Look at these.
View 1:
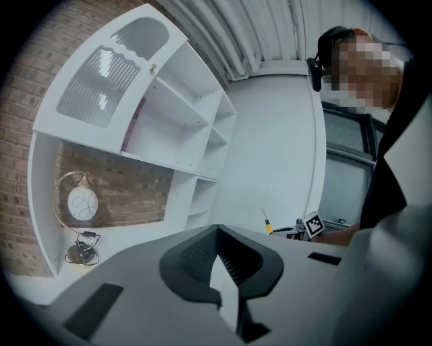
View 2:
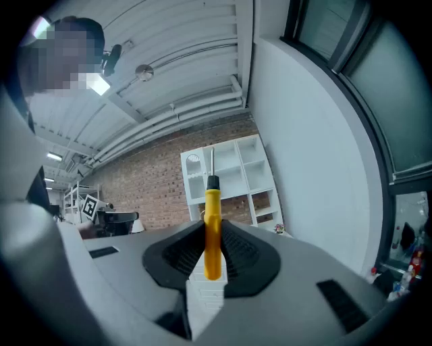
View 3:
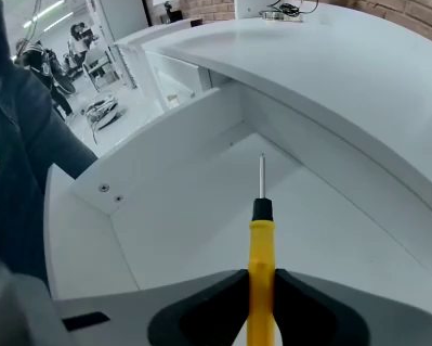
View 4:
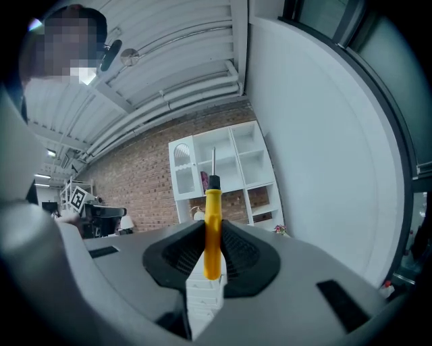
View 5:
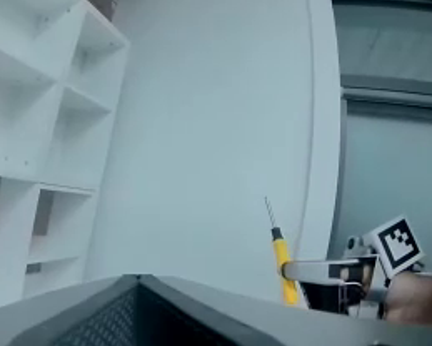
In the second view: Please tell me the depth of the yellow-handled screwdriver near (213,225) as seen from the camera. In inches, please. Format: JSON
{"result_in": 4.0}
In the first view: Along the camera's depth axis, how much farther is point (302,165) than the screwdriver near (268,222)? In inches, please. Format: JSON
{"result_in": 14.3}
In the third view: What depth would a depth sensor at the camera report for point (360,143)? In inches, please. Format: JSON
{"result_in": 3.1}
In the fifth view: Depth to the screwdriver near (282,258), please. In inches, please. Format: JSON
{"result_in": 14.8}
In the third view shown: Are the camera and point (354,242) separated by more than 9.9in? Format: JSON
{"result": false}
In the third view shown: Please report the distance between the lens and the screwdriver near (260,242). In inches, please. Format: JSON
{"result_in": 4.0}
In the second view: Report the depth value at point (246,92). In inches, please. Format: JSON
{"result_in": 53.3}
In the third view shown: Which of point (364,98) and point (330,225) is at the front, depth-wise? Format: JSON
{"result": "point (364,98)"}
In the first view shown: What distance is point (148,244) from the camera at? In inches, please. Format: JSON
{"result_in": 2.3}
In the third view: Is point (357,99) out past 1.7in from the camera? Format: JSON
{"result": true}
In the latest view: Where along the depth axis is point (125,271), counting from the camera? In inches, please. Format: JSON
{"result_in": 40.0}
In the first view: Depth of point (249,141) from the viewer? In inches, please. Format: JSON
{"result_in": 38.5}
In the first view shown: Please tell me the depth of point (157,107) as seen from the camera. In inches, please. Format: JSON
{"result_in": 19.6}
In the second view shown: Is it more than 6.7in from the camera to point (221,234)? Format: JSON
{"result": false}
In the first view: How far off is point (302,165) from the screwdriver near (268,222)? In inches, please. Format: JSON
{"result_in": 27.1}
